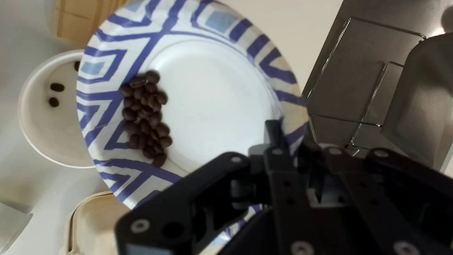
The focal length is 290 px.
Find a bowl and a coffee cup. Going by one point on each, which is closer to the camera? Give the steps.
Bowl: at (213, 101), depth: about 20.3 cm
Coffee cup: at (51, 125), depth: about 25.5 cm
Comparison: 20.3 < 25.5
Closer: bowl
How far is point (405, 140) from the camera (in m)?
1.292
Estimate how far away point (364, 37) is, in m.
1.678
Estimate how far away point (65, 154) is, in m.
0.226
